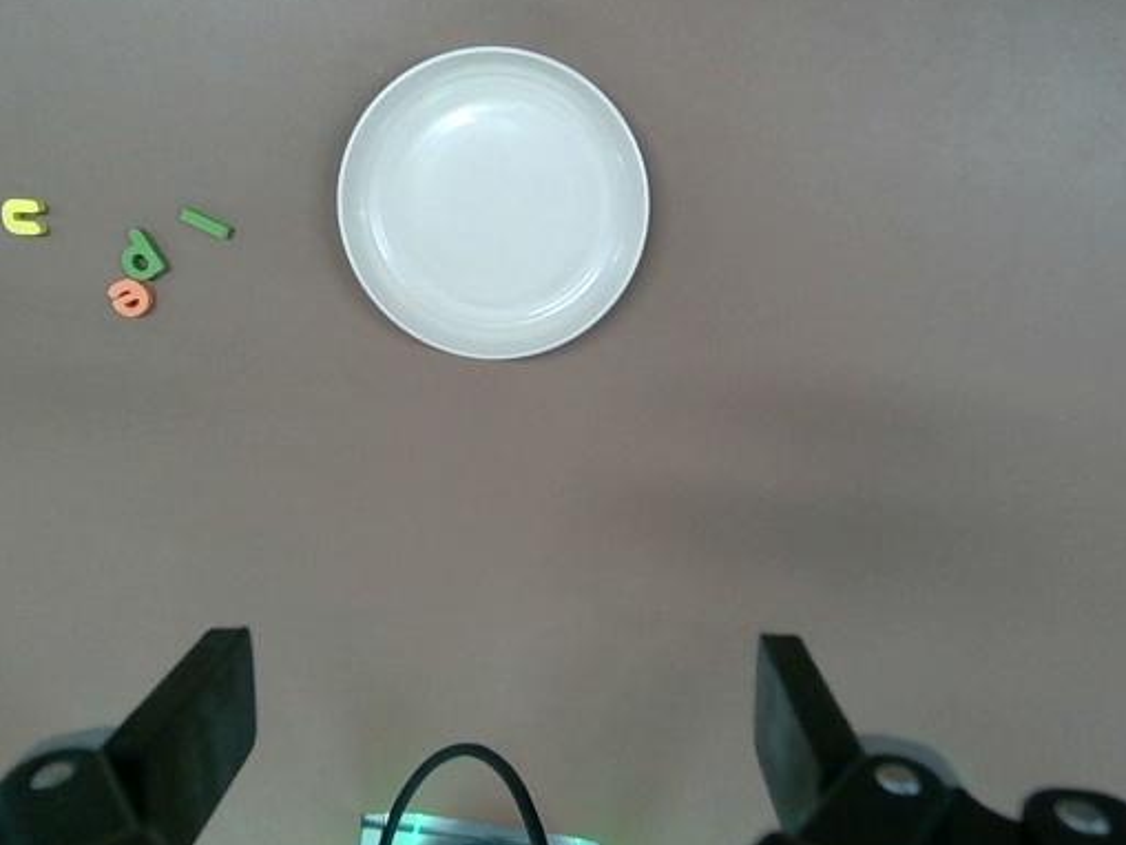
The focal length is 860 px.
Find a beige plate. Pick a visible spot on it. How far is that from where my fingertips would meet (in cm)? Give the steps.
Where the fingertips would meet: pixel (513, 653), depth: about 16.4 cm
Beige plate: pixel (492, 204), depth: about 56.8 cm
Ahead = object depth - fingertip depth = 56.8 - 16.4 = 40.4 cm
Right of the fingertips: about -4.1 cm
Down from the fingertips: about -15.1 cm
Total distance = sqrt(ahead^2 + right^2 + down^2) = sqrt(40.4^2 + (-4.1)^2 + (-15.1)^2) = 43.3 cm
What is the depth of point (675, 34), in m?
0.550
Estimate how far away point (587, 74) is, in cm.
55.5
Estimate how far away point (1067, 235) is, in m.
0.584
